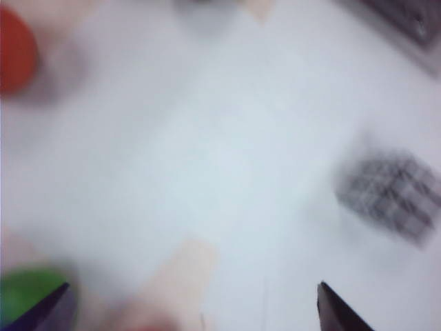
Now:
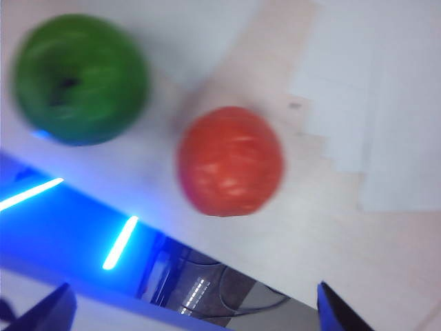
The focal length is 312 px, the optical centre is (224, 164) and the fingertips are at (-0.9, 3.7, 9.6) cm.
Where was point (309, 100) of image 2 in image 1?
[216, 314]
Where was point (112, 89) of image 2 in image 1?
out of view
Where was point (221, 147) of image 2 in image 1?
out of view
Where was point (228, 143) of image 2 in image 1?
out of view
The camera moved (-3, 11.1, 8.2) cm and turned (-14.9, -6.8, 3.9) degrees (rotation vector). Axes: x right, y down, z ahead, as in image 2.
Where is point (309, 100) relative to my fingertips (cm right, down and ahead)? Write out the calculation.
In image 1: (216, 314)
Lens distortion: small
Corrected for the turn = (216, 314) rotated by (14.9, 6.8, -3.9) degrees = (259, 223)
Disparity in y = 223 - 100 = 123 px
Pixels from centre = 223 - 164 = 59 px
Depth = (focal length * move down - pixels from centre * move ahead) / disparity = (312 * 11.1 - 59 * 8.2) / 123 = (3463.2 - 483.8) / 123 = 2979.4 / 123 = 24.2 cm
Right of the camera = (x - centre x) * depth / focal length = (309 - 224) * 24.2 / 312 = 6.6 cm
Down from the camera = (y - centre y) * depth / focal length = (100 - 164) * 24.2 / 312 = -5.0 cm
From the fingertips = (right, down, depth) - fingertips = (6.6, -5.0, 24.2) - (-0.9, 3.7, 9.6) = (7.5, -8.7, 14.6) cm
Between the fingers? no
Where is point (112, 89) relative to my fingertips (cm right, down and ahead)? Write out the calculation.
In image 1: out of view, so can't triangulate
Depth by eye: about 18.1 cm
Right of the camera = (x - centre x) * depth / focal length = (112 - 224) * 18.1 / 312 = -6.5 cm
Down from the camera = (y - centre y) * depth / focal length = (89 - 164) * 18.1 / 312 = -4.4 cm
From the fingertips = (right, down, depth) - fingertips = (-6.5, -4.4, 18.1) - (-0.9, 3.7, 9.6) = (-5.6, -8.1, 8.5) cm
Between the fingers? no
